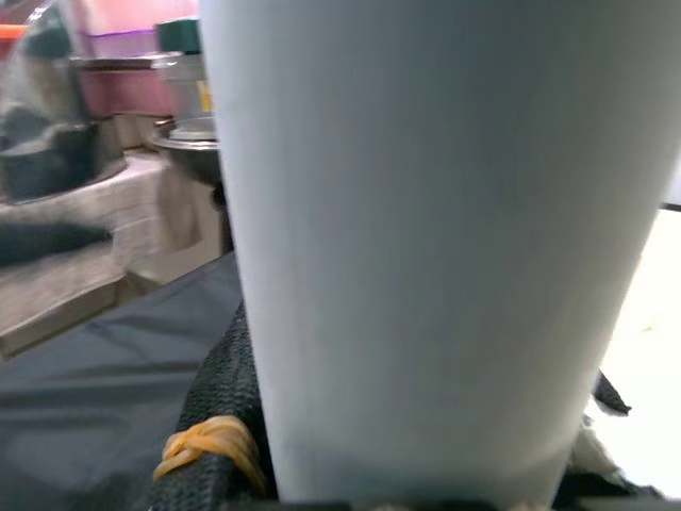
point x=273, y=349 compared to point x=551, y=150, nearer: point x=551, y=150
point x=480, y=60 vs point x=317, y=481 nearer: point x=480, y=60
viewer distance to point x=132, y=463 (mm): 263
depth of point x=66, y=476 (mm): 256
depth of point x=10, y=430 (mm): 285
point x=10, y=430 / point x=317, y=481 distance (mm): 316
